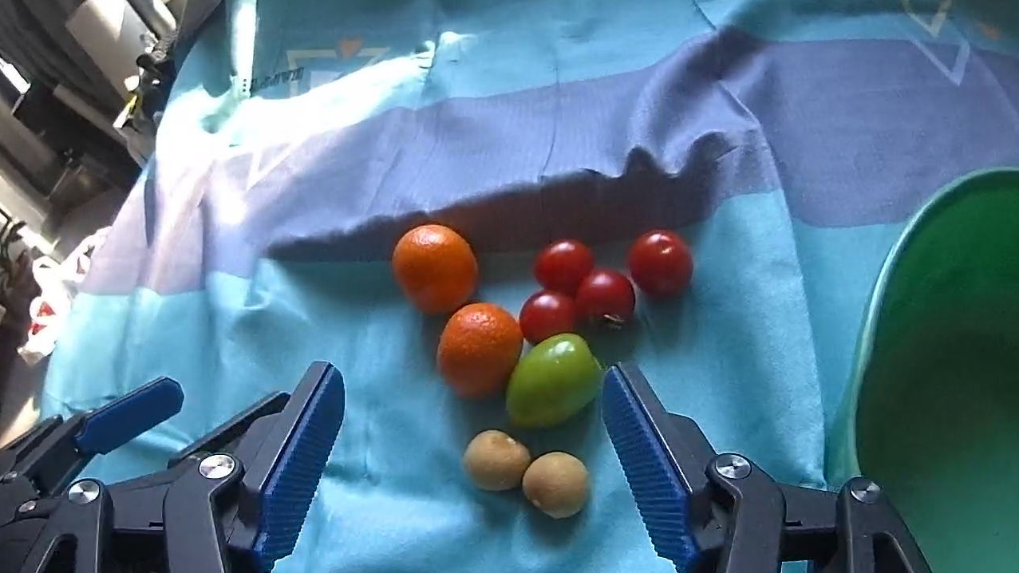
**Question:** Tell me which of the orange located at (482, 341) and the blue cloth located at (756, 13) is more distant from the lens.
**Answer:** The blue cloth

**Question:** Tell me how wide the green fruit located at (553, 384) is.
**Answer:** Around 4.1 cm

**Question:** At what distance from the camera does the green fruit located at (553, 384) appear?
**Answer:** Around 18.7 cm

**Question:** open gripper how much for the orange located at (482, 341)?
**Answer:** Around 3.4 cm

